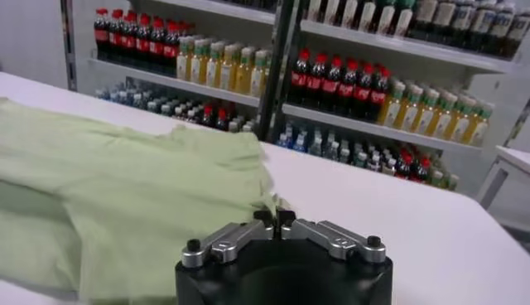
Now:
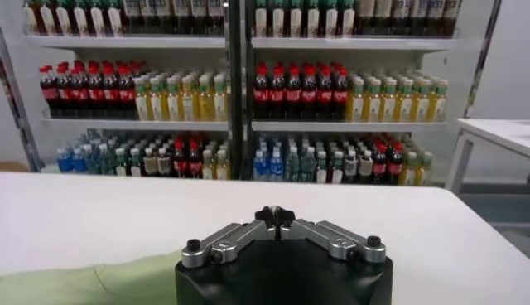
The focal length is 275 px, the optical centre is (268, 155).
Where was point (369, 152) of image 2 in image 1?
[394, 161]
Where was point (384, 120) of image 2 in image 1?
[417, 131]
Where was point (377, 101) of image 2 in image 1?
[414, 110]
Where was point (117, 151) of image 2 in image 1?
[149, 104]
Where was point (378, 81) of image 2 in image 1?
[420, 90]
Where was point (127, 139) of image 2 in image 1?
[160, 95]
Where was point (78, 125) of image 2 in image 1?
[119, 71]
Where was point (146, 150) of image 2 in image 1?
[176, 109]
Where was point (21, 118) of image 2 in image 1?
[71, 53]
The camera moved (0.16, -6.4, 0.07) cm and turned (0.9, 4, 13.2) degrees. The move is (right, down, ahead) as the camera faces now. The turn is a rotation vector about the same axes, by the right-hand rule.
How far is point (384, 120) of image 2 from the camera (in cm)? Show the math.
Match in image 1: (417, 131)
Lens distortion: small
With the camera's turn undone = (417, 131) rotated by (-0.9, -4, -13.2) degrees = (384, 106)
Disparity in y = 106 - 120 = -14 px
Pixels from centre = 106 - 155 = -49 px
Depth = (focal length * move down - pixels from centre * move ahead) / disparity = (275 * (-6.4) - (-49) * 0.07) / (-14) = (-1760 - (-3.43)) / (-14) = -1756.57 / (-14) = 125.5 cm
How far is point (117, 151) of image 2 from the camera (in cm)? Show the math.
Match in image 1: (149, 104)
Lens distortion: small
With the camera's turn undone = (149, 104) rotated by (-0.9, -4, -13.2) degrees = (117, 138)
Disparity in y = 138 - 151 = -13 px
Pixels from centre = 138 - 155 = -17 px
Depth = (focal length * move down - pixels from centre * move ahead) / disparity = (275 * (-6.4) - (-17) * 0.07) / (-13) = (-1760 - (-1.19)) / (-13) = -1758.81 / (-13) = 135.3 cm
